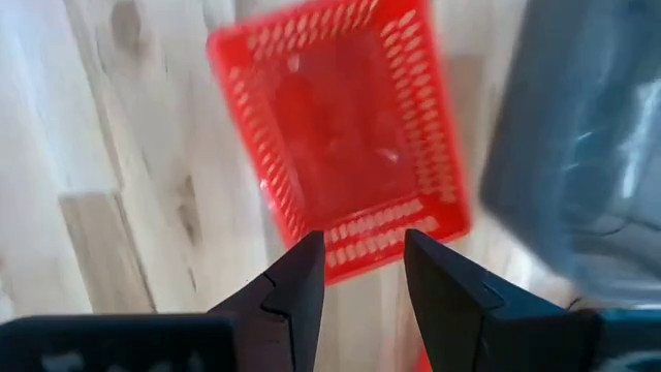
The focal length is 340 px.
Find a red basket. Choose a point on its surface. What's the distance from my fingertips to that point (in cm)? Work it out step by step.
Where the fingertips would meet: pixel (367, 244), depth ~ 10.9 cm
Red basket: pixel (328, 71), depth ~ 22.7 cm
Forward = object depth - fingertip depth = 22.7 - 10.9 = 11.8 cm
Right of the fingertips ~ -1.4 cm
Down from the fingertips ~ -9.7 cm
Total distance = sqrt(forward**2 + right**2 + down**2) = sqrt(11.8**2 + (-1.4)**2 + (-9.7)**2) = 15.3 cm
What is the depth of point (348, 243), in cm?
24.4
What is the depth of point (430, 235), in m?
0.216
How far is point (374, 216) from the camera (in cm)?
25.5
